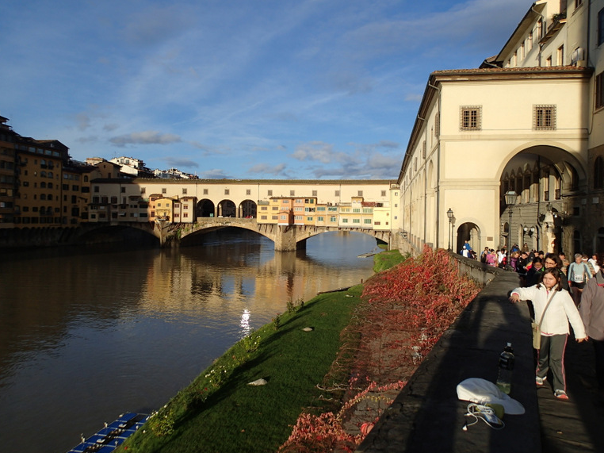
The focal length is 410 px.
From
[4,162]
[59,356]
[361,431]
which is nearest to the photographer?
[361,431]

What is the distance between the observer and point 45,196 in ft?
191

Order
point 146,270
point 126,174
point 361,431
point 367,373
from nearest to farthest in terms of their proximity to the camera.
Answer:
point 361,431, point 367,373, point 146,270, point 126,174

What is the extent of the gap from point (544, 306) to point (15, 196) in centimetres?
6243

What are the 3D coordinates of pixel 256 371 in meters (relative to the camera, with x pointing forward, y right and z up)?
(11.83, -1.31, -4.17)

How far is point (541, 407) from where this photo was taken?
4.98 metres

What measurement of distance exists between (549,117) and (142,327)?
21.6 metres

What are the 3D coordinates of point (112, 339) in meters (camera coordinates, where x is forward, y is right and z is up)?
(18.72, -8.57, -5.11)

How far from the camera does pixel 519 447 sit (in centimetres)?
301

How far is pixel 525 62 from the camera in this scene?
2596 centimetres

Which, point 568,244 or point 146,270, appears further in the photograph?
point 146,270

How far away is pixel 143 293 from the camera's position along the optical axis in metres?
29.2

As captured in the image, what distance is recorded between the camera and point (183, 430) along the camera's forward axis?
8836 millimetres

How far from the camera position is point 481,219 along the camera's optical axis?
18.8m

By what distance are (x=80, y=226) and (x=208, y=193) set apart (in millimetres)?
20792

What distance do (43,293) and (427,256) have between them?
2519 centimetres

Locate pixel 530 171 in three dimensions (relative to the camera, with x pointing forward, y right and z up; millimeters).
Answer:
(23246, 12978, 3101)

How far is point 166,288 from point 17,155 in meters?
37.4

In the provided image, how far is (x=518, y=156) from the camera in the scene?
22303mm

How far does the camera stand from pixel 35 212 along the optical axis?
56.3 meters

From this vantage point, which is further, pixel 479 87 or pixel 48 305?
pixel 48 305

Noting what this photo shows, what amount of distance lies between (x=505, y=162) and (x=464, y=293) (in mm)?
8554

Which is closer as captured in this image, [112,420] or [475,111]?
[112,420]
